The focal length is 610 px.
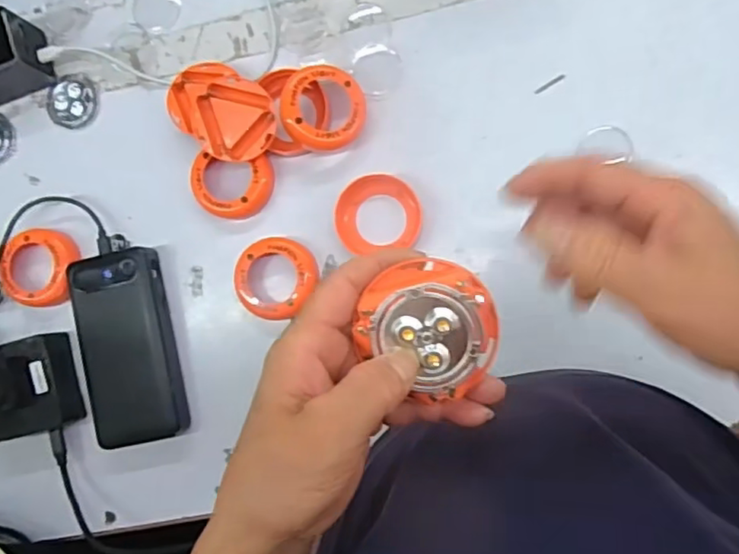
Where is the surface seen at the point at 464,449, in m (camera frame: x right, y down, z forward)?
(0.047, 0.085, 0.298)

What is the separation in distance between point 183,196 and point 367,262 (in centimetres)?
30.5

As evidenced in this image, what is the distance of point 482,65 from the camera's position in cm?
47.5

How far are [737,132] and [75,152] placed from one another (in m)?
0.548

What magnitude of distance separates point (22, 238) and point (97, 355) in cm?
12.1

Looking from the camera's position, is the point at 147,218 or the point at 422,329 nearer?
the point at 422,329

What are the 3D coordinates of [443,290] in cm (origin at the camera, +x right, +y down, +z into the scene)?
(3.2, 0.5, 25.6)

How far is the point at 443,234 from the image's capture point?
47.6cm

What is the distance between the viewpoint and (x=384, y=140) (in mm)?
489

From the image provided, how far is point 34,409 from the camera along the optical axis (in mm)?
505

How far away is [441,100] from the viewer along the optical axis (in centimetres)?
47.8

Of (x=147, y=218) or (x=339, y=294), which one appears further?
(x=147, y=218)

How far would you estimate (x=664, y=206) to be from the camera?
23.9 cm

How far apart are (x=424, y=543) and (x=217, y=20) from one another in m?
0.456

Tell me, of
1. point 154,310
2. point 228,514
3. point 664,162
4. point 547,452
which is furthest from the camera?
point 154,310

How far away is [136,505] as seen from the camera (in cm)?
53.7

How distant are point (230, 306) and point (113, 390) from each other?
0.385 feet

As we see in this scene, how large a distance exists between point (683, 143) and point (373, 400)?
0.352 metres

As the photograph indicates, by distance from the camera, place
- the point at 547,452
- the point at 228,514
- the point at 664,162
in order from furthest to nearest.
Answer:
the point at 664,162 → the point at 547,452 → the point at 228,514

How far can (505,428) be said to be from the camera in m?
0.305

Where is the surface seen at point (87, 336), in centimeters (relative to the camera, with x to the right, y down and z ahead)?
(-23.4, 4.9, 51.5)

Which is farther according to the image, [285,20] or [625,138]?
[285,20]

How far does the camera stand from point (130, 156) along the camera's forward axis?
536 millimetres
